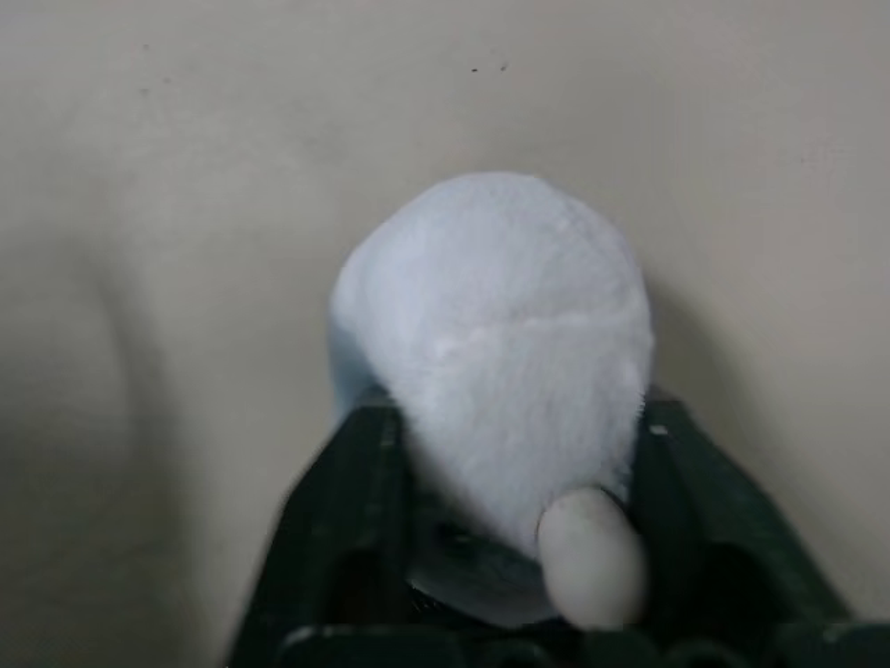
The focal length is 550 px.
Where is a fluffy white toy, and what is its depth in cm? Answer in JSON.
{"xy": [492, 305], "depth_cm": 7.4}
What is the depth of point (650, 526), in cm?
6.8
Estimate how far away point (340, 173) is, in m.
0.16
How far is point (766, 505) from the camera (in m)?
0.06
